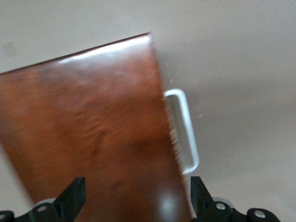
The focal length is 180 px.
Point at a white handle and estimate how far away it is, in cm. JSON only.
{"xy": [189, 126], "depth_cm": 48.9}
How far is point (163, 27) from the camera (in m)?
0.422
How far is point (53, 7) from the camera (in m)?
0.405
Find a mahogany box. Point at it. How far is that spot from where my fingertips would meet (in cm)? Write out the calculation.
Where the fingertips would meet: at (138, 180), depth ≈ 16.4 cm
Mahogany box: at (93, 125), depth ≈ 26.1 cm
Forward = object depth - fingertip depth = 26.1 - 16.4 = 9.7 cm
Right of the fingertips ≈ -7.2 cm
Down from the fingertips ≈ -4.5 cm
Straight-line distance = √(forward² + right² + down²) = √(9.7² + (-7.2)² + (-4.5)²) = 12.9 cm
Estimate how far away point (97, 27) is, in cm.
41.9
